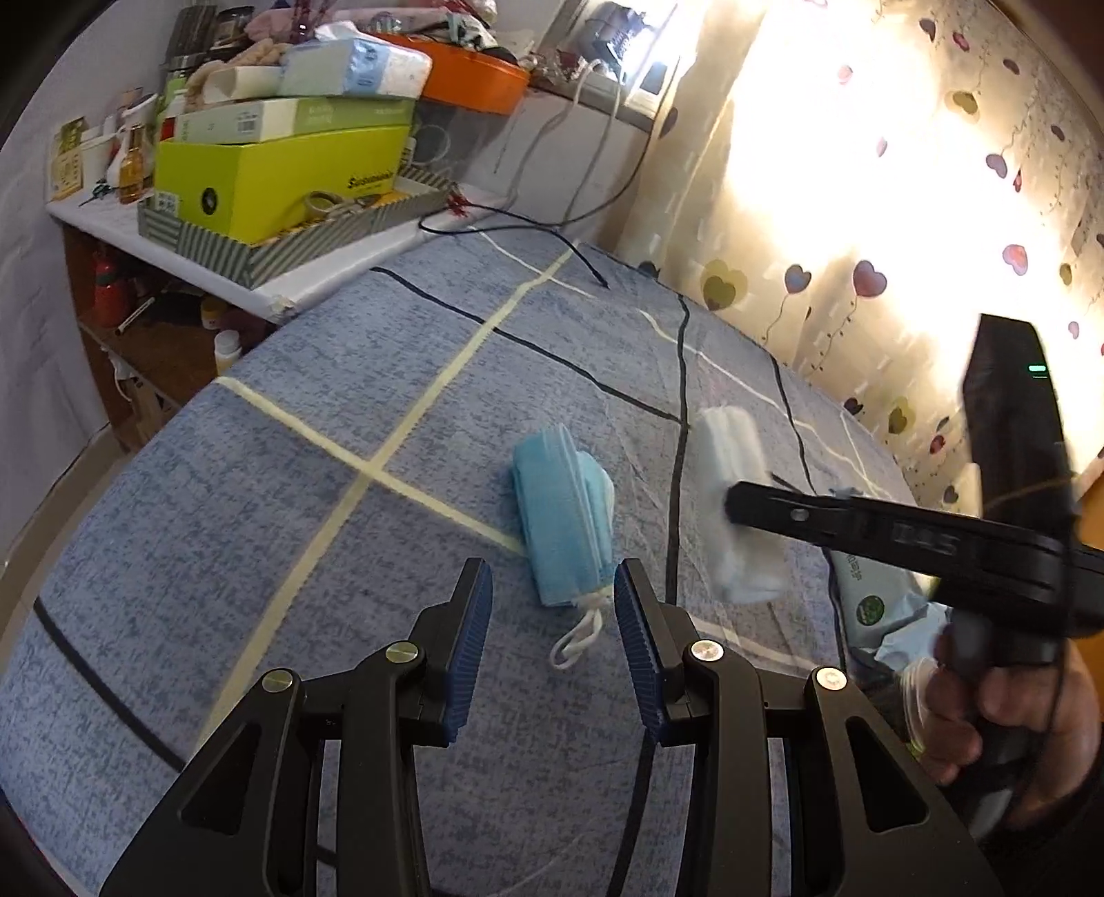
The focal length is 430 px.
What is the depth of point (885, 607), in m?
0.22
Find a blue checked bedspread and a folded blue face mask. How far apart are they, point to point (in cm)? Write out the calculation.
Blue checked bedspread: at (311, 428), depth ≈ 18.5 cm
Folded blue face mask: at (563, 515), depth ≈ 18.6 cm
Offset across the image ≈ 12.9 cm
Depth offset = 18.6 - 18.5 = 0.1 cm
Straight-line distance = √(offset across the image² + depth offset²) = √(12.9² + 0.1²) = 12.9 cm
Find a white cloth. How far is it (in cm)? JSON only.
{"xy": [731, 450], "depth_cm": 19.3}
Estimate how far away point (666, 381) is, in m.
0.35
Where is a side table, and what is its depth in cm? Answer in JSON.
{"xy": [241, 293], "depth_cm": 23.7}
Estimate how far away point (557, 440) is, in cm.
20.2
